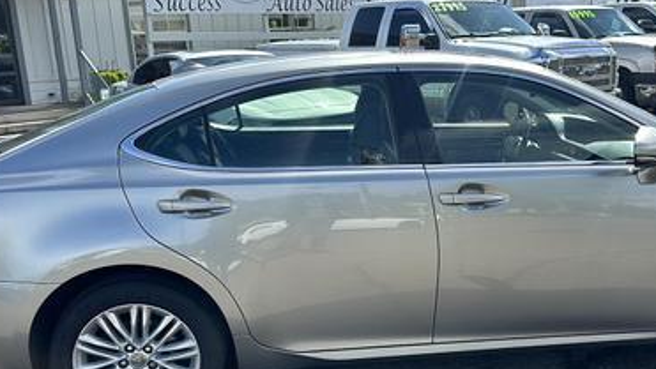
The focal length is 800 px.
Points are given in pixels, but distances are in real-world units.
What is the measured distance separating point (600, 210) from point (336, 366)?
1389mm

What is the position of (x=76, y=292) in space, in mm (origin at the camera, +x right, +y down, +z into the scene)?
(-1050, 456, 3461)

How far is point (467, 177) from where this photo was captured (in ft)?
11.3

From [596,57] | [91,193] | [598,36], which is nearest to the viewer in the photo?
[91,193]

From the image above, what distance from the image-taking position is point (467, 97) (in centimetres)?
370

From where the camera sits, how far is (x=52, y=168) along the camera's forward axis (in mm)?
3464

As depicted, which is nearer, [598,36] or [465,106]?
[465,106]

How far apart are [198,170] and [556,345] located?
178cm

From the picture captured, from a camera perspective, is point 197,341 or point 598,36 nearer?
point 197,341

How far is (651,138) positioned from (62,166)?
2491mm

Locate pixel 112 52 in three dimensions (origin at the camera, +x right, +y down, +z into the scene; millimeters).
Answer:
(-4336, -2669, 16890)

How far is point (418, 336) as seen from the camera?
3536 mm

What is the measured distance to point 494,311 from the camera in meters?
3.51

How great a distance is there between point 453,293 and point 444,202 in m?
0.41

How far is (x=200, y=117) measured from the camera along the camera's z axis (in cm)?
355

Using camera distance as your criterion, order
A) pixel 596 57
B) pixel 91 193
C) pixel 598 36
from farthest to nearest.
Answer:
pixel 598 36
pixel 596 57
pixel 91 193

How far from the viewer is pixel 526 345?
3561 millimetres

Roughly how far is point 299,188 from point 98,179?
0.83 metres

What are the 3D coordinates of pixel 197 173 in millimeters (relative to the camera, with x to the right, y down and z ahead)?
(-545, -42, 3441)

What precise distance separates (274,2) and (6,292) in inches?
561

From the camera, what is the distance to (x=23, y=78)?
15869 mm

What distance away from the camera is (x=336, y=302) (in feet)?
11.3
